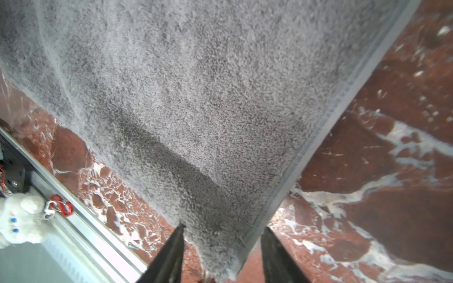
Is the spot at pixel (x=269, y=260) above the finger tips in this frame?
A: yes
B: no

B

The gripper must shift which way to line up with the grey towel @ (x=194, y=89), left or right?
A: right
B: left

B

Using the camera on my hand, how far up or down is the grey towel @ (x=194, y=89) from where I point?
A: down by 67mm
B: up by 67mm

B

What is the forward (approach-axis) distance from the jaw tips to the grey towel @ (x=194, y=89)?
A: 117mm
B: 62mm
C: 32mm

B

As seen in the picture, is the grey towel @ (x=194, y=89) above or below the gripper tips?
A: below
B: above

B

